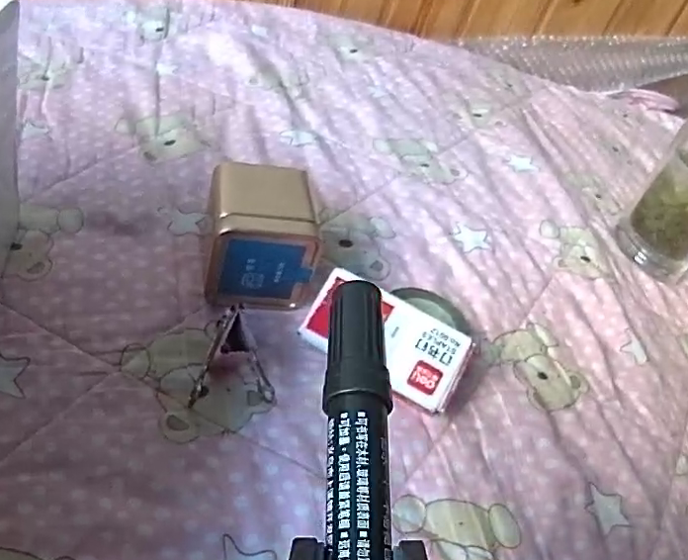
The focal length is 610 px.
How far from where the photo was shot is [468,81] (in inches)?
22.90

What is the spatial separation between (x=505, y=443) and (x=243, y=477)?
122mm

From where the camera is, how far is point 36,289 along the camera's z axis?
0.25 metres

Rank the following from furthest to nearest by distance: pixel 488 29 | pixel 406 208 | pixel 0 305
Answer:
1. pixel 488 29
2. pixel 406 208
3. pixel 0 305

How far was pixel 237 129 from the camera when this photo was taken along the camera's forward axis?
392 mm

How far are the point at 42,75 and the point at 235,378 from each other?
29.5 cm

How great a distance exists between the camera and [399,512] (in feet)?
0.74

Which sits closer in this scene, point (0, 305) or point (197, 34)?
point (0, 305)

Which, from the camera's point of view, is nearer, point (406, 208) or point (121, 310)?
point (121, 310)

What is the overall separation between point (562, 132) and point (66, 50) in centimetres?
45.2

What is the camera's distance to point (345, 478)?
0.12 metres

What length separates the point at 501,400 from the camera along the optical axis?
0.28m

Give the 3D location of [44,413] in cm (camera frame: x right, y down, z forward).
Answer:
(-11.6, 4.7, 21.2)

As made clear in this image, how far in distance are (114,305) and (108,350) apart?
0.084 feet

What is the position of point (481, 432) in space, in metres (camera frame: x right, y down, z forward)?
(0.063, 0.068, 0.266)

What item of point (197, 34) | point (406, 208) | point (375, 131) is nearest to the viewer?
point (406, 208)

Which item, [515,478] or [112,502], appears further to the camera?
[515,478]

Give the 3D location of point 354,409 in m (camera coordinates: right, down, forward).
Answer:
(0.002, 0.027, 0.128)

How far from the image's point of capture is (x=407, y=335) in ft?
0.87

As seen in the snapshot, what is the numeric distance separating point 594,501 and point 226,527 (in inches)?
6.71

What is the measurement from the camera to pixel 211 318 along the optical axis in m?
0.27

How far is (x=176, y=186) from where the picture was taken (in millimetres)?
331

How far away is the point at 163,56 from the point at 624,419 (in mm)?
412
